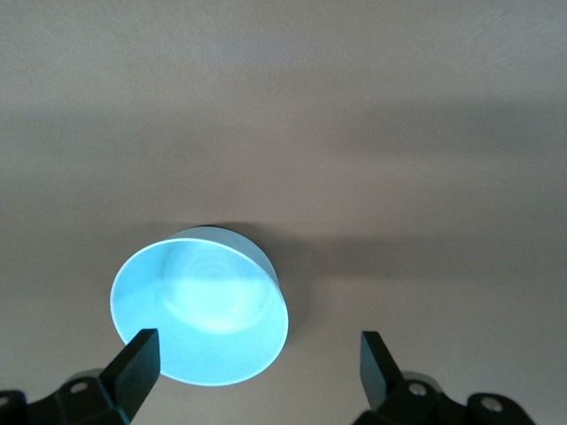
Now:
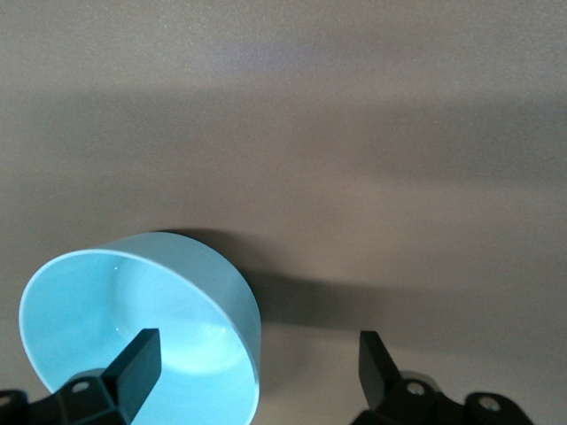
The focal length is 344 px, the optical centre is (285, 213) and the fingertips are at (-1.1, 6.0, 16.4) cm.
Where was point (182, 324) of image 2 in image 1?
[215, 292]
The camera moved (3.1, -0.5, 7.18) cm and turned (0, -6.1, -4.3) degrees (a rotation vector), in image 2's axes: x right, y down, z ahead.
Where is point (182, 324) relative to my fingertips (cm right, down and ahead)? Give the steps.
In image 1: (215, 292)
Lens distortion: small
Corrected for the turn = (215, 292) rotated by (0, 6.1, 4.3) degrees = (247, 287)
Shift in x = 247 - 182 = 65 px
Pixels from centre = 247 - 285 = -38 px
Depth = (focal length × move right - pixels from centre × move ahead) / shift = (344 × 3.1 - (-38) × 7.18) / 65 = (1066.4 - (-272.84)) / 65 = 1339.24 / 65 = 20.6 cm
Right of the camera = (x - centre x) × depth / focal length = (182 - 285) × 20.6 / 344 = -6.2 cm
Down from the camera = (y - centre y) × depth / focal length = (324 - 213) × 20.6 / 344 = 6.6 cm
From the fingertips = (right, down, depth) - fingertips = (-6.2, 6.6, 20.6) - (-1.1, 6.0, 16.4) = (-5.1, 0.6, 4.2) cm
Would closing now pinch that exact spot? no
